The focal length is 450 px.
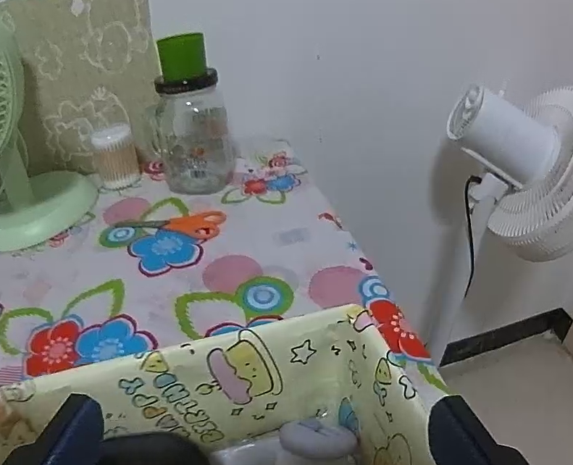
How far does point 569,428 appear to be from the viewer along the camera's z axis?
94.8 cm

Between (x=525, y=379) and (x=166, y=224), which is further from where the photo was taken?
(x=525, y=379)

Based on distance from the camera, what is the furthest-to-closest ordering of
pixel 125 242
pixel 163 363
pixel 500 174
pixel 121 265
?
pixel 500 174 > pixel 125 242 > pixel 121 265 > pixel 163 363

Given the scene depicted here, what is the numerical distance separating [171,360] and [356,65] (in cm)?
56.3

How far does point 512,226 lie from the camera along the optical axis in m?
0.607

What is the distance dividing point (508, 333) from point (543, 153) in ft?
2.605

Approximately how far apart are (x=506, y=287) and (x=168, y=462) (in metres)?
1.067

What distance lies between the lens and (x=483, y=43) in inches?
25.88

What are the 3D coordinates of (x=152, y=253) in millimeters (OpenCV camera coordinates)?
(-133, 19, 429)

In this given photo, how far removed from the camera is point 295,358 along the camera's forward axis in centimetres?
21.5

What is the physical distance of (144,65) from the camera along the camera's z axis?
56.1cm

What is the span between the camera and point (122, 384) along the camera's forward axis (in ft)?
0.620

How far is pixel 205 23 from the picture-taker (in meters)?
0.552

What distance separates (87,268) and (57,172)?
23.3 centimetres

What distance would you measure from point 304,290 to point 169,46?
29.2cm

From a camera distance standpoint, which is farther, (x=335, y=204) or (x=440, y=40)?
(x=335, y=204)

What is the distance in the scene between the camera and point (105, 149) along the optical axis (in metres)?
0.528

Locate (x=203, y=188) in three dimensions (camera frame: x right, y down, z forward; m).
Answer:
(-0.097, -0.052, 0.519)

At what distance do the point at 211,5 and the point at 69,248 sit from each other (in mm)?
363

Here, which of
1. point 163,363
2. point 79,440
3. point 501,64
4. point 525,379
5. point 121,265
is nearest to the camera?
point 79,440

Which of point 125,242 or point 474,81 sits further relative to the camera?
point 474,81

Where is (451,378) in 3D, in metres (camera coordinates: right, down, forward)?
(0.466, 0.396, 1.138)

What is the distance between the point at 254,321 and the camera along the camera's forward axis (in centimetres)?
34.6
